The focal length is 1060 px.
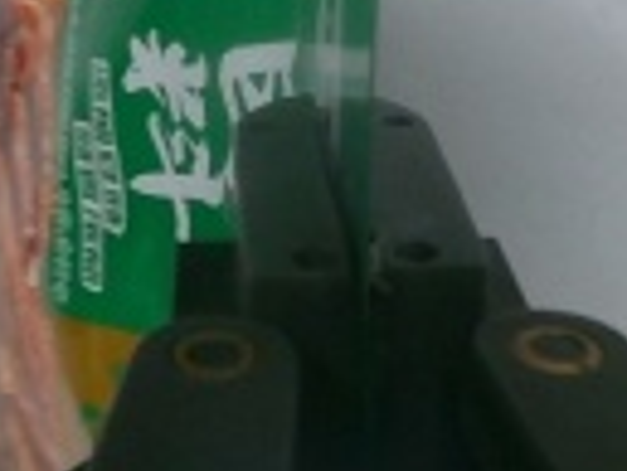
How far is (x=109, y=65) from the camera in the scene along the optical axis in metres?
0.18

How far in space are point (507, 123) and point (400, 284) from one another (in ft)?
0.48

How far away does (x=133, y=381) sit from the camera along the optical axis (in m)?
0.07

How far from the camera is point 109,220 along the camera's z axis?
18.5cm

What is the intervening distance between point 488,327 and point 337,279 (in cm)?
1.3

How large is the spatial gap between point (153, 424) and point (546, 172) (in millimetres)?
167

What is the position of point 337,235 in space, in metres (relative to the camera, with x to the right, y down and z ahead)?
(0.002, 0.000, 0.092)

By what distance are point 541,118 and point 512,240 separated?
0.086 feet

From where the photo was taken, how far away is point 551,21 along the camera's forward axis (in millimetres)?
221

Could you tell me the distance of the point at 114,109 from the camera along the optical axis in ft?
0.58

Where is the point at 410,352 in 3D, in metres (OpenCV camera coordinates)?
(0.007, 0.009, 0.086)

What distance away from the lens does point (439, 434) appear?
0.287ft

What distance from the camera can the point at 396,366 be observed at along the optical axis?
3.39 inches

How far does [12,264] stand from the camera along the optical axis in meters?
0.25

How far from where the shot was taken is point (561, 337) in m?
0.08

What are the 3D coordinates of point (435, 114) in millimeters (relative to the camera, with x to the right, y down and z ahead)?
(26, -27, 229)

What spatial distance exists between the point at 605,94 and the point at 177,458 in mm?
173
